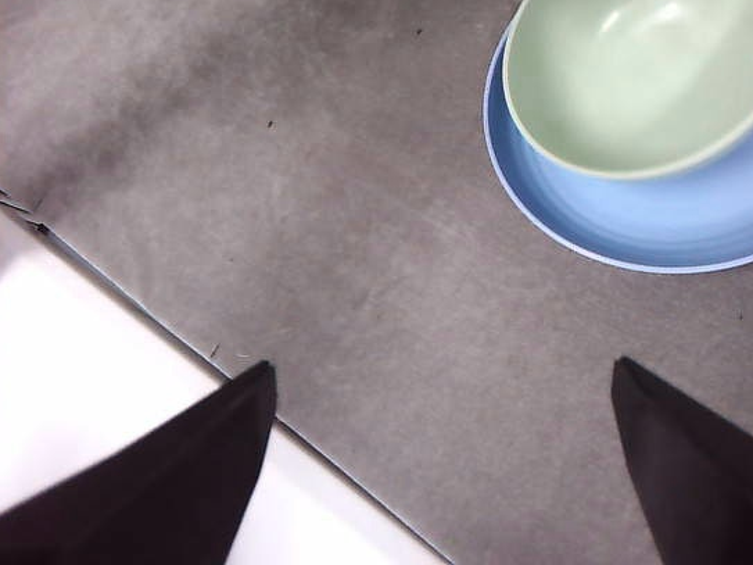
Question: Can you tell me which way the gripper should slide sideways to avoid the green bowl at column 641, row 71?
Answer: left

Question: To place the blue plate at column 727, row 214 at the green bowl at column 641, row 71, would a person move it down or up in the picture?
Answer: up

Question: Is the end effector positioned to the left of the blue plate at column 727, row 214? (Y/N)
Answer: Y

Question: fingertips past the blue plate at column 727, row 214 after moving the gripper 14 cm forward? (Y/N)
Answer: N

